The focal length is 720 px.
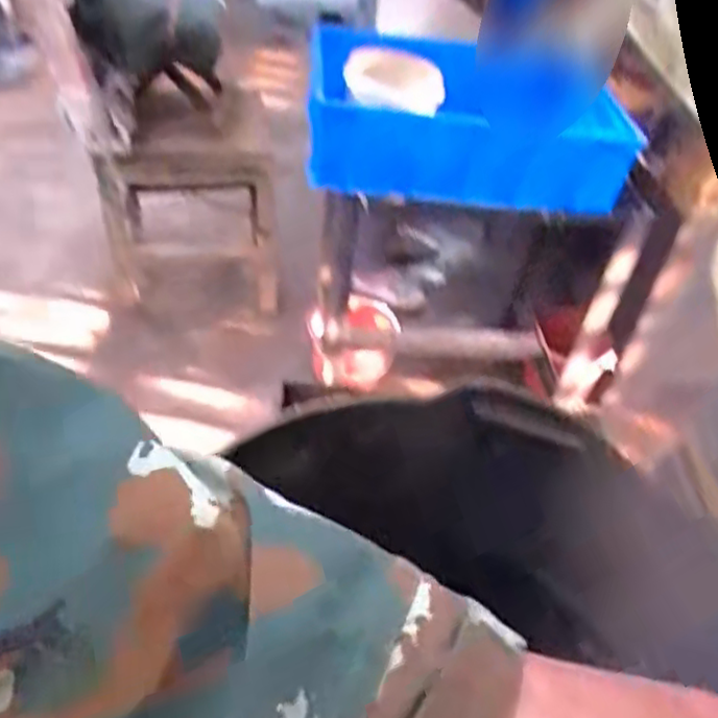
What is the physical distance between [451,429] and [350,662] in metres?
0.30

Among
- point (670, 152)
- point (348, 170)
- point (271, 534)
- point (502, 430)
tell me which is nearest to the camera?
point (271, 534)

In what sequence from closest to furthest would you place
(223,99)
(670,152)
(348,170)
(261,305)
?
(348,170)
(670,152)
(223,99)
(261,305)

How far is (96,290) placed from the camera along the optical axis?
209.9 cm

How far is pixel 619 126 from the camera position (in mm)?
1107

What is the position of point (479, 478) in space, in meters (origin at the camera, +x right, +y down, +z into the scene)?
(0.085, 0.084, 0.505)

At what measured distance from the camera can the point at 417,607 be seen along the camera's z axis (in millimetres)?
204

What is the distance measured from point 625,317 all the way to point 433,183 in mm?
684

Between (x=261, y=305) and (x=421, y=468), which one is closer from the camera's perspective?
(x=421, y=468)

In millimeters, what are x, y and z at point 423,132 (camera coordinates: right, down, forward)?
(103, -363, 1149)

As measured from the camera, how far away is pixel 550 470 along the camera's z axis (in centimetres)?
49.7

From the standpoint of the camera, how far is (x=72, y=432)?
0.767 ft

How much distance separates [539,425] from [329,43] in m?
0.89

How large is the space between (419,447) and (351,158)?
807 millimetres

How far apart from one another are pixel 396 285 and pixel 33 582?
1853mm

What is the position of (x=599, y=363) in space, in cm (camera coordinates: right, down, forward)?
(57.0, 1.1, 170.0)

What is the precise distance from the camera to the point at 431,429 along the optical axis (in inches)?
19.07

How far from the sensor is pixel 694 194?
1.41 m

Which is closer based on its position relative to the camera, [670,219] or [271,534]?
[271,534]

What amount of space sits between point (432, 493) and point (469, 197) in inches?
31.67

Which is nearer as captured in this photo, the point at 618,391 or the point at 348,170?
the point at 348,170

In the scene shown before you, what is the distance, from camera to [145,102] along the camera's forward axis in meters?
1.54

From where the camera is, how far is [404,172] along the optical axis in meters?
1.23
